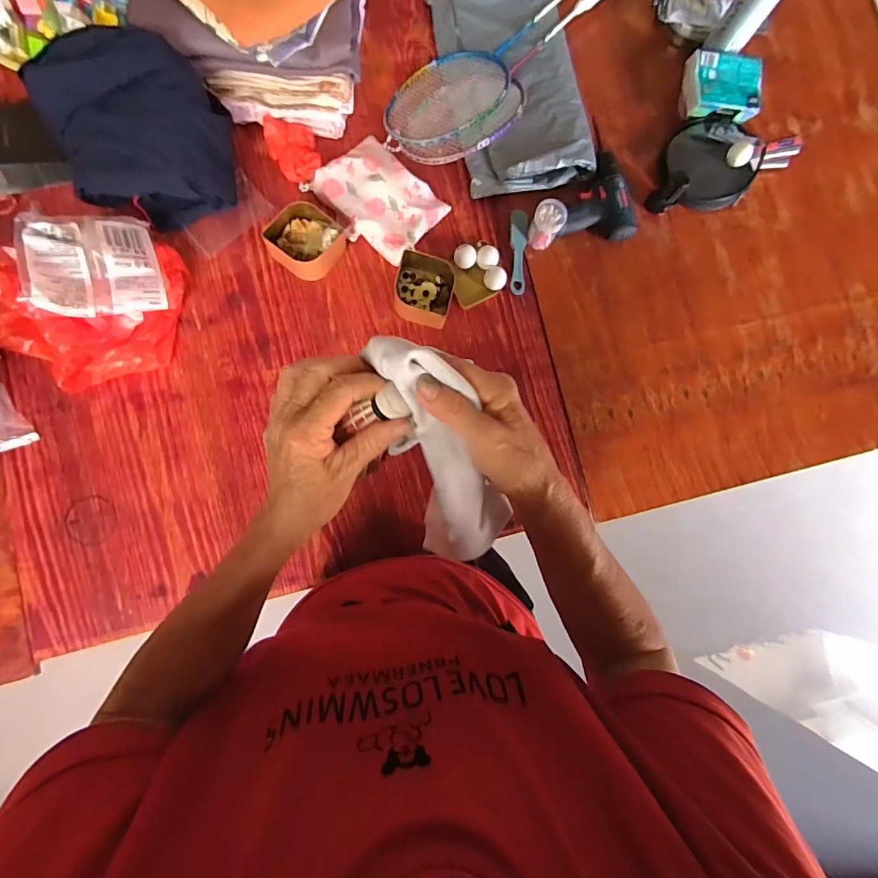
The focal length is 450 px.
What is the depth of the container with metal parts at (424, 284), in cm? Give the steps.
Edges: (432, 256), (414, 323)
Physical size ≈ 12.0 cm
Apparent size = √((432 − 414)² + (323 − 256)²) = 69 px
Distance = focal length × physical size ÷ apparent size = 450 × 12.0 ÷ 69 = 78.3 cm
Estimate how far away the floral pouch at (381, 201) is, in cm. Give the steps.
Edges: (326, 164), (413, 248)
Physical size ≈ 21.2 cm
Apparent size = √((413 − 326)² + (248 − 164)²) = 121 px
Distance = focal length × physical size ÷ apparent size = 450 × 21.2 ÷ 121 = 78.8 cm
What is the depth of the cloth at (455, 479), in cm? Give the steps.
Edges: (408, 340), (472, 561)
Physical size ≈ 16.2 cm
Apparent size = √((472 − 408)² + (561 − 340)²) = 230 px
Distance = focal length × physical size ÷ apparent size = 450 × 16.2 ÷ 230 = 31.7 cm
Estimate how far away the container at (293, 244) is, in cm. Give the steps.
Edges: (275, 215), (334, 265)
Physical size ≈ 12.9 cm
Apparent size = √((334 − 275)² + (265 − 215)²) = 77 px
Distance = focal length × physical size ÷ apparent size = 450 × 12.9 ÷ 77 = 75.4 cm
